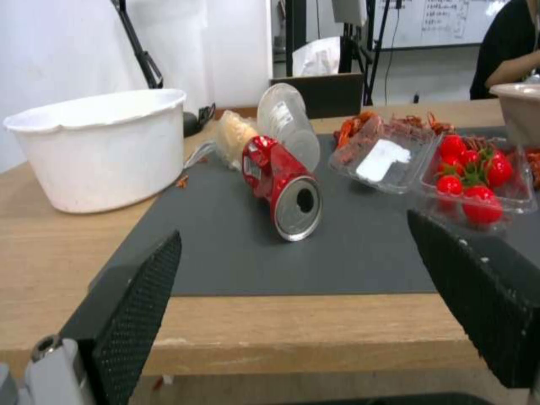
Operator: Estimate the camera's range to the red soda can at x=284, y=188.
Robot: 256mm
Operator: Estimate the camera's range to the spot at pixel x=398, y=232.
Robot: 277mm
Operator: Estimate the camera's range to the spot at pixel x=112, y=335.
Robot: 71mm
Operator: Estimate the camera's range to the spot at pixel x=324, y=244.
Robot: 270mm
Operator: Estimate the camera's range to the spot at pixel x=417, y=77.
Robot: 2649mm
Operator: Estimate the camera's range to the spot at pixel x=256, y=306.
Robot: 213mm
